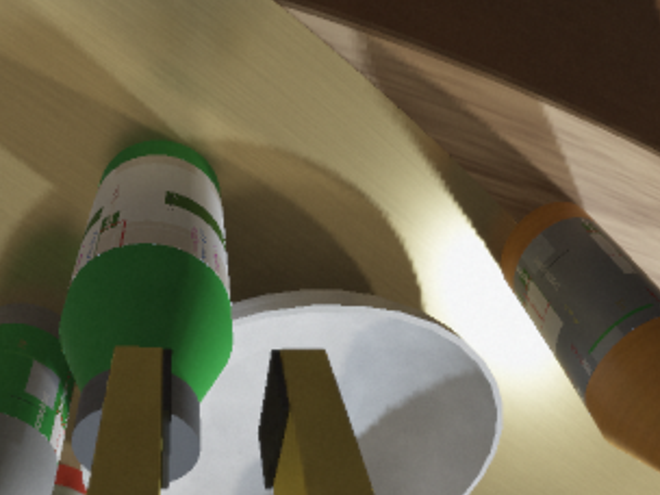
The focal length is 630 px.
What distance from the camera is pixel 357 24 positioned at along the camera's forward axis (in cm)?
22.6

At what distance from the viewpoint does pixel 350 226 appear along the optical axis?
26.6 cm

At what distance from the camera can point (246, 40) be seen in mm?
217

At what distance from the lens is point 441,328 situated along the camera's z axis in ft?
0.782

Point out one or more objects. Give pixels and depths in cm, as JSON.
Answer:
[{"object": "bottle", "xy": [150, 287], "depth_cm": 15.2}, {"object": "bowl", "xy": [391, 404], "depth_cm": 32.0}]

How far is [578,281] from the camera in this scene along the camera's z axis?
0.785 feet

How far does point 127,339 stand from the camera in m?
0.143
